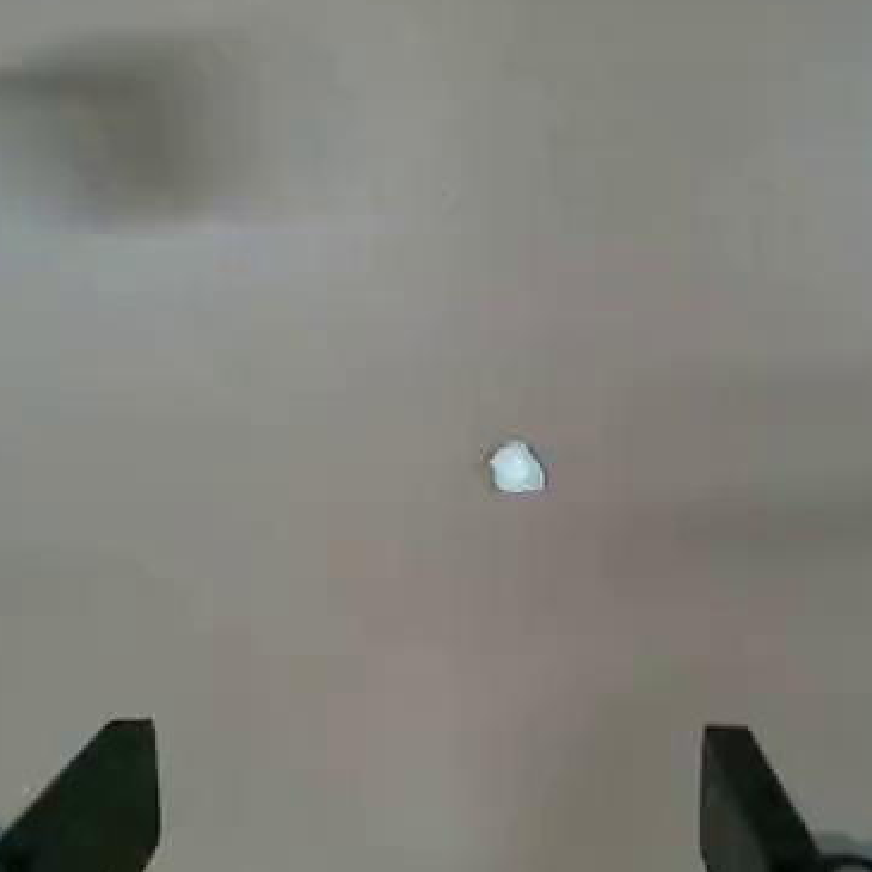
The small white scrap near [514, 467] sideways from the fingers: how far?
2.0 cm right.
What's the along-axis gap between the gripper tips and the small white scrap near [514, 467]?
About 44.9 cm.
